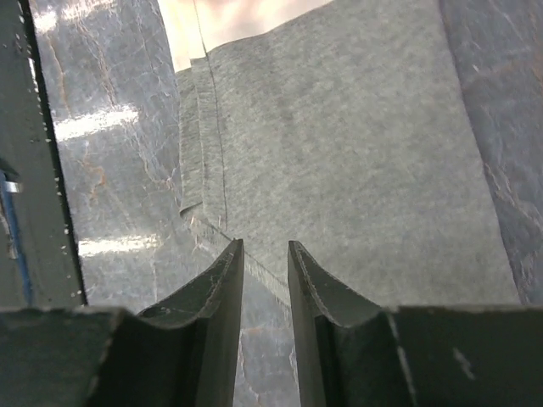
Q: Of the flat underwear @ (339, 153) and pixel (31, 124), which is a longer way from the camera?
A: pixel (31, 124)
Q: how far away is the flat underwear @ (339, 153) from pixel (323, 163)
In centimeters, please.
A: 1.1 cm
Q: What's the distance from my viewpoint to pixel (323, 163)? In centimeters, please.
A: 20.5 cm
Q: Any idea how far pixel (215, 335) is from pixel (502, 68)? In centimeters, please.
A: 19.2 cm
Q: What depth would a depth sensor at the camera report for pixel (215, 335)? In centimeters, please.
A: 7.4 cm
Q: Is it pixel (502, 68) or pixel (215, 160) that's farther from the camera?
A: pixel (215, 160)
